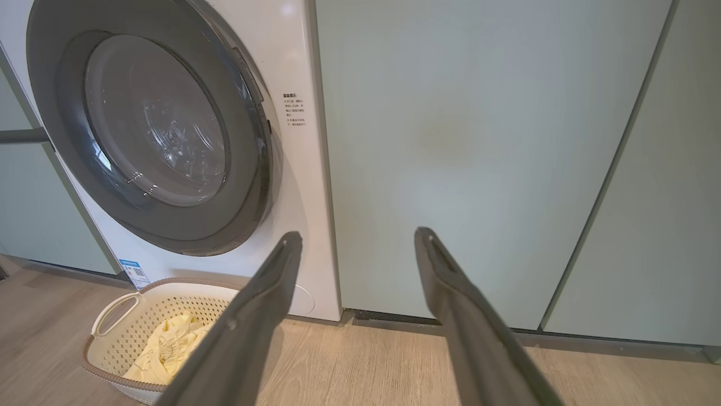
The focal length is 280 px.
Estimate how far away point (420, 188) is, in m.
0.444
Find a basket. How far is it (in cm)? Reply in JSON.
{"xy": [173, 296], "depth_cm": 63.6}
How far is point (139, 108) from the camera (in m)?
0.485
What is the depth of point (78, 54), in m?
0.423
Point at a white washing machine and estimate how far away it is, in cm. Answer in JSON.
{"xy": [171, 82], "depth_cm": 43.6}
